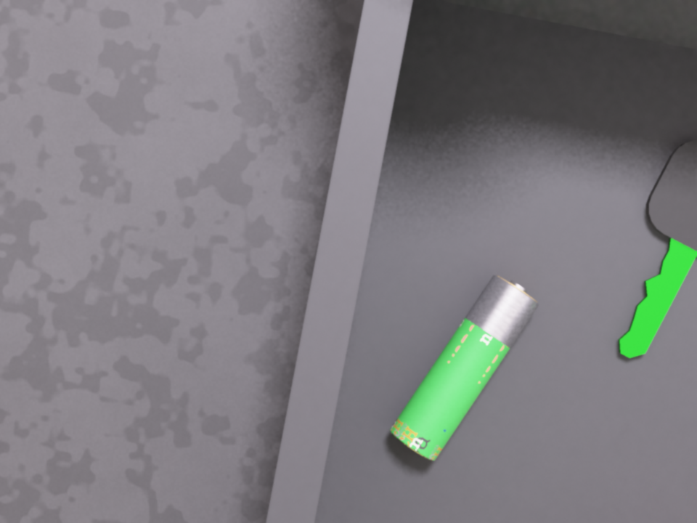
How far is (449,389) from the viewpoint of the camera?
0.34 meters

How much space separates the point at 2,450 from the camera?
35.3 cm

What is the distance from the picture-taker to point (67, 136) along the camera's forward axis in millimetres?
352

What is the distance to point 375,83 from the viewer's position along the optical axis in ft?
0.91

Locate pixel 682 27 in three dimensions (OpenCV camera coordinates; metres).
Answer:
(0.084, -0.059, 0.324)

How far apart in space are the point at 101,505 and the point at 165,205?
84 mm

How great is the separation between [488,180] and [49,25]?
126mm

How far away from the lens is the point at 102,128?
0.35 metres

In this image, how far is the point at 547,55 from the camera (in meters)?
0.35

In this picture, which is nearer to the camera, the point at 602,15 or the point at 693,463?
the point at 602,15

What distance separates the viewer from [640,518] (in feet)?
1.15

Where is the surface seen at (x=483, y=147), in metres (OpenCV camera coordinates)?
(0.036, -0.031, 0.348)

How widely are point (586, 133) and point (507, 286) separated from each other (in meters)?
0.05

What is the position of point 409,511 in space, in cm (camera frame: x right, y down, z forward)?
(1.6, 6.8, 35.0)

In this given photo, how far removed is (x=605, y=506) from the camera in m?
0.35

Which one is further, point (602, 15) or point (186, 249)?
point (186, 249)

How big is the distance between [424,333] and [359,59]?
9.8 centimetres

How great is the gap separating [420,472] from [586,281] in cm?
6.8

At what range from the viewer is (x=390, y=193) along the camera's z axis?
0.35m

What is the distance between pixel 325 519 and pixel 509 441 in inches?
2.12
